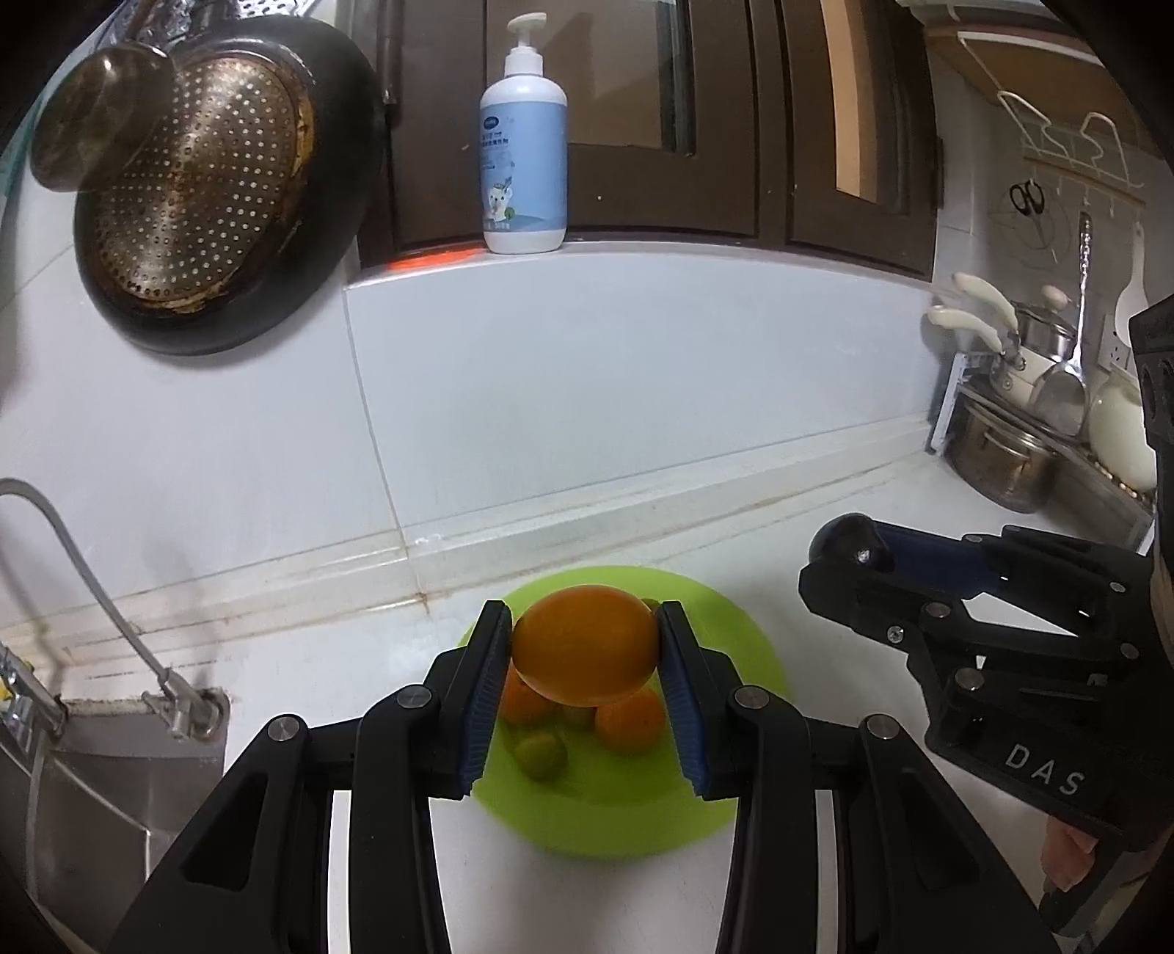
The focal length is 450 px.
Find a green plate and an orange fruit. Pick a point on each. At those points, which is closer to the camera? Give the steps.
Green plate: at (613, 806), depth: about 20.1 cm
Orange fruit: at (585, 647), depth: about 9.7 cm
Depths: 9.7 < 20.1
Closer: orange fruit
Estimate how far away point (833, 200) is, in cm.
36.7
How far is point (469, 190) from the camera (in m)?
0.27
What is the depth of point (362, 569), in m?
0.32
